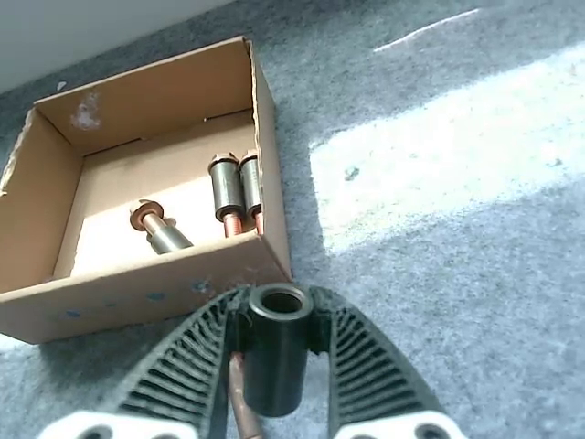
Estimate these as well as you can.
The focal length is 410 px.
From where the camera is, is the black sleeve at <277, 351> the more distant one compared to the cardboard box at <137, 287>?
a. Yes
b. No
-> b
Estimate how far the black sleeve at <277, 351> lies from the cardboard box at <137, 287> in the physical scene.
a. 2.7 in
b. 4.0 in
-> b
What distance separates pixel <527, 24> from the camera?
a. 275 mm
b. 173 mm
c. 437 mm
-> a
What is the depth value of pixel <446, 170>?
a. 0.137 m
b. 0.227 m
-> b
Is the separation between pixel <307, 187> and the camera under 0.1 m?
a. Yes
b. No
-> b
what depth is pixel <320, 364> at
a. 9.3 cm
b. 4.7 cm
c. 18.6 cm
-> c
